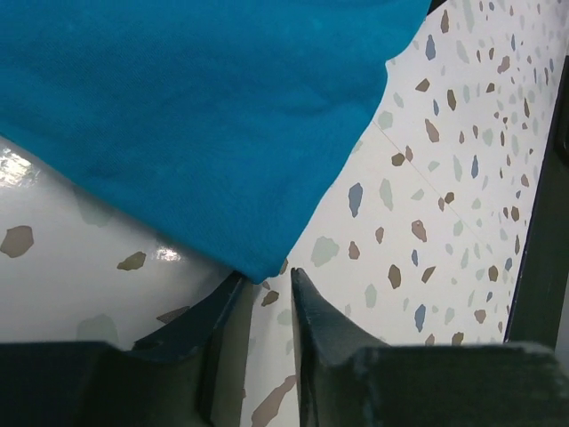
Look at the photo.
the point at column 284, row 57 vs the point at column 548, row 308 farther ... The point at column 548, row 308
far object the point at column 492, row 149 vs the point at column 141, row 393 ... The point at column 492, row 149
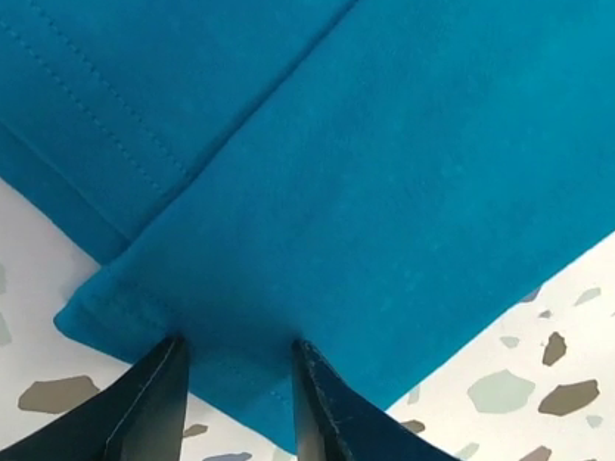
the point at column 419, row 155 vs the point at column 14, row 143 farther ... The point at column 419, row 155
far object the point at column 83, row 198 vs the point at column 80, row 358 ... The point at column 80, row 358
